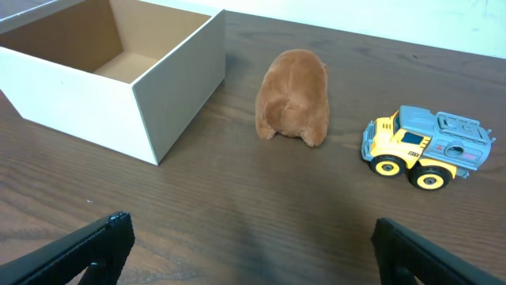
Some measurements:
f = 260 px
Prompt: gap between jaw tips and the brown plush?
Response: Looks like 195 millimetres.

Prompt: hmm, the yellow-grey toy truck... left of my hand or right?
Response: Going by the photo, right.

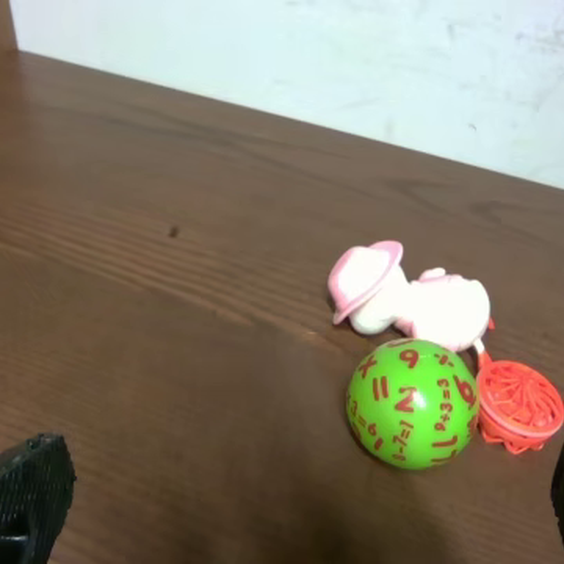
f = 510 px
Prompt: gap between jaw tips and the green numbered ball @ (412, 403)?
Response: Looks like 149 millimetres.

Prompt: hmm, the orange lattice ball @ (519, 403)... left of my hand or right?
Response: Going by the photo, right.

